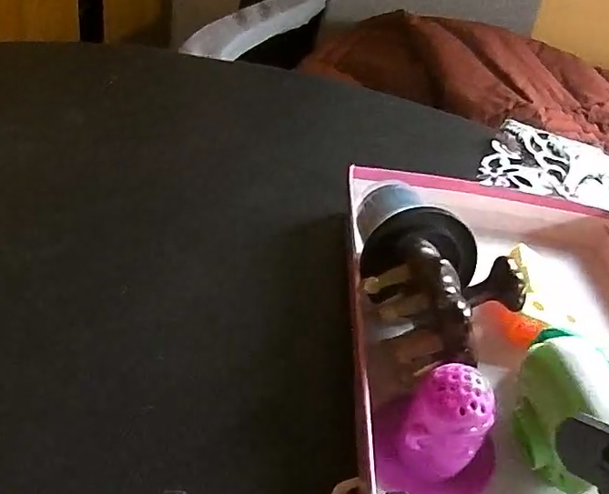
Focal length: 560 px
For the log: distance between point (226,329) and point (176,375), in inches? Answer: 1.4 in.
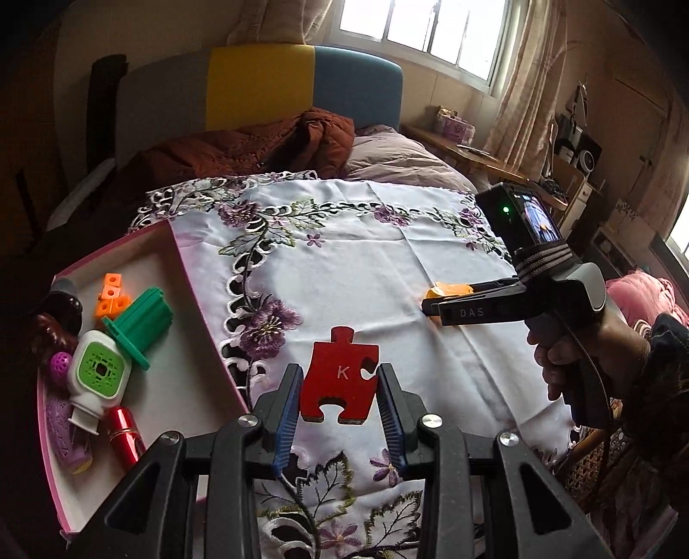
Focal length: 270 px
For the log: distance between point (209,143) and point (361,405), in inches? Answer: 32.5 in.
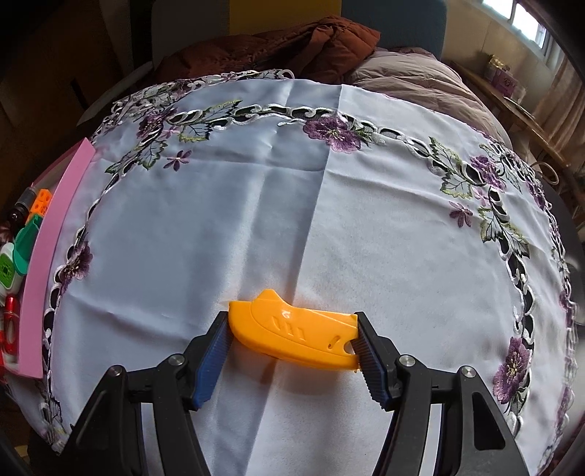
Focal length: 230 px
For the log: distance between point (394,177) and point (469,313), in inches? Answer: 5.1 in.
